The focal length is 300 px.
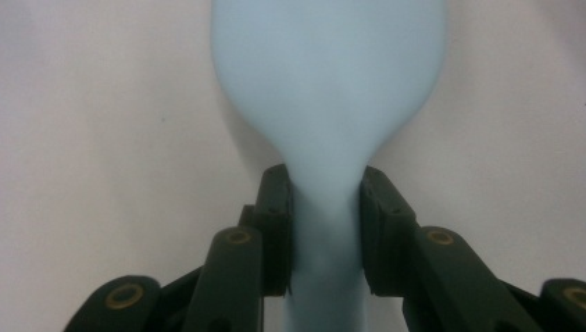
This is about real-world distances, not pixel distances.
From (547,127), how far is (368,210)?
0.316 ft

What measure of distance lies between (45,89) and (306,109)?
0.434 ft

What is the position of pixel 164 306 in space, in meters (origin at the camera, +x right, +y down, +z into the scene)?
(-0.024, 0.026, 0.056)

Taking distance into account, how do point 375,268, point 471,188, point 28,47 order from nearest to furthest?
point 375,268 < point 471,188 < point 28,47

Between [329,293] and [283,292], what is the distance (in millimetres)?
16

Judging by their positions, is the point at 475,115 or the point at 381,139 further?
the point at 475,115

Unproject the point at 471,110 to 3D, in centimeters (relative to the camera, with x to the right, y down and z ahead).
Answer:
(7.3, -2.3, 12.2)

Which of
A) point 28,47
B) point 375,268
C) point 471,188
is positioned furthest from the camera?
point 28,47

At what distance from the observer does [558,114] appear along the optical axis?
119 mm

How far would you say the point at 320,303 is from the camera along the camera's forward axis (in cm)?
8.1

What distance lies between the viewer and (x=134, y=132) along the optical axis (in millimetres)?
131

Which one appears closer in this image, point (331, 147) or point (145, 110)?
point (331, 147)

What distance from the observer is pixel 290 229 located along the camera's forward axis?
0.078 metres

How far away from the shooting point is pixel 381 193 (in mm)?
77

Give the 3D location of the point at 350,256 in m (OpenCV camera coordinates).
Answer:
(0.016, 0.024, 0.081)

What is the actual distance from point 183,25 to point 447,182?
0.132 meters

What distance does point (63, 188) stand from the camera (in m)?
0.130

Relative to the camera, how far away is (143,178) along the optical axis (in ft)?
0.421

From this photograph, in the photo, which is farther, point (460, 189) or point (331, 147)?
point (460, 189)

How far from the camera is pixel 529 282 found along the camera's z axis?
113 millimetres

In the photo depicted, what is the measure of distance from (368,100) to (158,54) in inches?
4.04

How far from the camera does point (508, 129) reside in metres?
0.120

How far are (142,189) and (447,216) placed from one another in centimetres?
12.5
